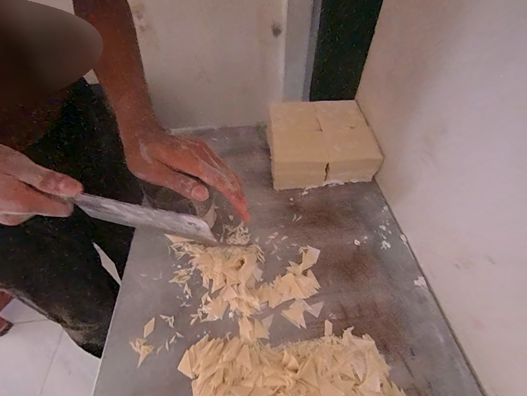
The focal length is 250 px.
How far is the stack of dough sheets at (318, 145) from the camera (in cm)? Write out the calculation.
Opposite edges: (268, 145), (378, 145)
Real span ≈ 19.6 cm
Span in pixels = 378 − 268 = 110 px
Depth = focal length × real span / span in pixels = 250 × 19.6 / 110 = 44.5 cm
